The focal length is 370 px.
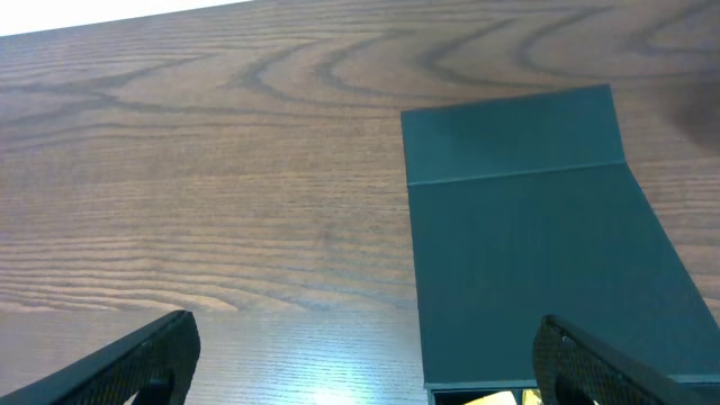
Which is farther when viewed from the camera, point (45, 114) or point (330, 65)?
point (45, 114)

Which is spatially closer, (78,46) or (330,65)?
(330,65)

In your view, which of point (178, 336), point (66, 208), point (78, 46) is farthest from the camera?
point (78, 46)

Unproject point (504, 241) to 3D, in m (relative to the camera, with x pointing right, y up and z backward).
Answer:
(0.120, -0.032, -0.308)

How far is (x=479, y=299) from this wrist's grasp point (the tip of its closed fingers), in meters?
0.213

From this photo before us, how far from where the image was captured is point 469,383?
25.2cm

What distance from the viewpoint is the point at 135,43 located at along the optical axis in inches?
17.48

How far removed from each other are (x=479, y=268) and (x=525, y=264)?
0.036 meters

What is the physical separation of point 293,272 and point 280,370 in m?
0.095

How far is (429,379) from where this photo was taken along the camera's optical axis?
257mm

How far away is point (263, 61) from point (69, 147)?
0.856 ft

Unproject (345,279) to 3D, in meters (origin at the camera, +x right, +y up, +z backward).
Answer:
(-0.016, -0.075, -0.358)

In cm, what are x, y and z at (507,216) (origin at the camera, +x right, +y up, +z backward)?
(12.8, -1.2, -32.0)

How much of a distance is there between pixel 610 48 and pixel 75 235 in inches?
23.75

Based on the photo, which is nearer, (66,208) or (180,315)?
(180,315)

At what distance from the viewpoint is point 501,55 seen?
0.368 meters

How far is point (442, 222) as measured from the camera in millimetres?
330

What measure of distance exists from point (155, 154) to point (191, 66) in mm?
111

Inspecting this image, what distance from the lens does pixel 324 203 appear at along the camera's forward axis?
37.4cm

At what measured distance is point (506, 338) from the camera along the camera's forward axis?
26.4cm

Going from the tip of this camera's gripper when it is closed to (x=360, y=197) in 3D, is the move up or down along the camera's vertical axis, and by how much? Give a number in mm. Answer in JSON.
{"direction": "up", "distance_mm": 39}

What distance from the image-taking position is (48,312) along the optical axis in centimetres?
40.5

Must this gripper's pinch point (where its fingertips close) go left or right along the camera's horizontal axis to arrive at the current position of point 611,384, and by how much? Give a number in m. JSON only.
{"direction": "right", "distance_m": 0.046}

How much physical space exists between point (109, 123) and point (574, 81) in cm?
51.4

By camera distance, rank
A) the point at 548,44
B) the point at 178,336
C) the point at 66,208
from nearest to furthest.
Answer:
the point at 178,336 → the point at 548,44 → the point at 66,208

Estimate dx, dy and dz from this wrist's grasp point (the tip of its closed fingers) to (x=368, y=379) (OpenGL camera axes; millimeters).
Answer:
(6, -131, -245)

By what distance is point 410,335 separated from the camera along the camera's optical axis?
1.116ft
